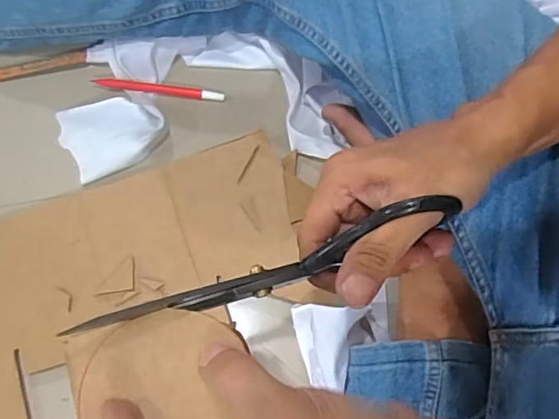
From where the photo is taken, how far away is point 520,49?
1.304 ft

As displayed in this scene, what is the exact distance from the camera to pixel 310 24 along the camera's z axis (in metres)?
0.44

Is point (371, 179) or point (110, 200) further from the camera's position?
point (110, 200)

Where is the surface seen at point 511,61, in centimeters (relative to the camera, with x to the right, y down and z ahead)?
(17.6, -11.3, 39.6)

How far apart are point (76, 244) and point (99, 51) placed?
20.6 cm

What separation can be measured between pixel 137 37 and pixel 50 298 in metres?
0.27

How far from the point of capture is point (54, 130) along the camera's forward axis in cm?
54.0

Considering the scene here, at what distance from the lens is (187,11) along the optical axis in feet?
1.63

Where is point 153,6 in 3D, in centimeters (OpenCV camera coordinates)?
(-11.9, -19.1, 49.3)

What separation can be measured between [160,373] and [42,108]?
388mm

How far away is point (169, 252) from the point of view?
48.2cm

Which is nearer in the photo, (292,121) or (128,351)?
(128,351)

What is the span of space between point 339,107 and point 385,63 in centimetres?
6.9

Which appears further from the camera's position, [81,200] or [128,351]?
[81,200]

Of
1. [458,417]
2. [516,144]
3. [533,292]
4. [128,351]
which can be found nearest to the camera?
[128,351]

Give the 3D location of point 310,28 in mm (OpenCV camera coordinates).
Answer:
(27, -154, 442)

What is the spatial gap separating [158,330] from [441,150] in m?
0.18

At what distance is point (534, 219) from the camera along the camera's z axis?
366 millimetres

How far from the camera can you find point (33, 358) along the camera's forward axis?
46.7cm

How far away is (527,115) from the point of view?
0.30m

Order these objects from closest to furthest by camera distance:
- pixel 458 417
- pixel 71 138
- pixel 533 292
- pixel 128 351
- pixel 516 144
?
pixel 128 351 < pixel 516 144 < pixel 533 292 < pixel 458 417 < pixel 71 138

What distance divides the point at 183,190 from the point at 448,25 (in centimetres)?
27.1

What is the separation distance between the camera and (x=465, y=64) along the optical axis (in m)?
0.40
